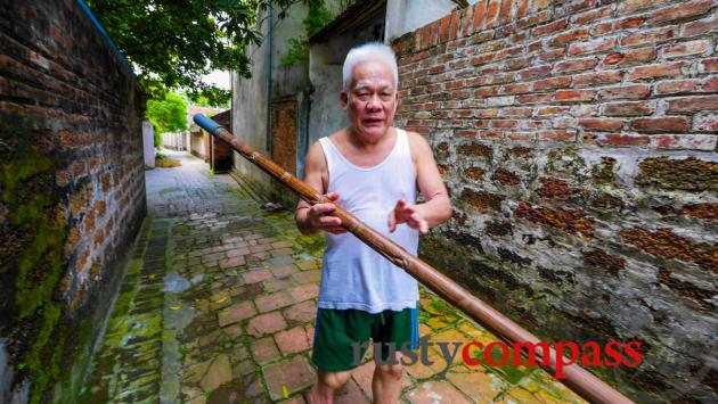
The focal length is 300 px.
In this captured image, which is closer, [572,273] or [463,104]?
[572,273]

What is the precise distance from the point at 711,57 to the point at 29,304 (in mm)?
3608

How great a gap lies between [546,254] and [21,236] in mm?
3189

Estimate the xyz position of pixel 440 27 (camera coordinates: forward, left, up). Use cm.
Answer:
(308, -84, 181)

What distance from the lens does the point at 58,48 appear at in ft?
6.39

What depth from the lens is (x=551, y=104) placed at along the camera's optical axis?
2209mm

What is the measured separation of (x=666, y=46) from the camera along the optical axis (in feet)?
5.51

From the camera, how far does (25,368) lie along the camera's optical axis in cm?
136

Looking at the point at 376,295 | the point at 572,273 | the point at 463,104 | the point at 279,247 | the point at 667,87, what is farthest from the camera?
the point at 279,247

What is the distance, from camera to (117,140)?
3.77 metres

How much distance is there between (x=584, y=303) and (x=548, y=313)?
300 mm

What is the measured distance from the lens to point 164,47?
5695 mm

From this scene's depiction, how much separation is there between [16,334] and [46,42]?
5.34ft

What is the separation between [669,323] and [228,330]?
10.4ft

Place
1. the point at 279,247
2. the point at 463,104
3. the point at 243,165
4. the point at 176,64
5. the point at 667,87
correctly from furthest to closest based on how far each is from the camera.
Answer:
the point at 243,165
the point at 176,64
the point at 279,247
the point at 463,104
the point at 667,87

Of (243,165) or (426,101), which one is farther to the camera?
(243,165)

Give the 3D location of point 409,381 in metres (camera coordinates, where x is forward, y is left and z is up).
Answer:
(2.13, -0.36, -1.29)

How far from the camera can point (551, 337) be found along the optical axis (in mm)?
2361

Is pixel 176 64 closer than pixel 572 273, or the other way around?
pixel 572 273

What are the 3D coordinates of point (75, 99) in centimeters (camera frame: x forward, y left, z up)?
(224, 214, 77)

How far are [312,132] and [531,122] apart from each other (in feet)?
14.4

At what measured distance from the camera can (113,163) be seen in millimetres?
3414

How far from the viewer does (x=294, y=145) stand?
6.35 meters
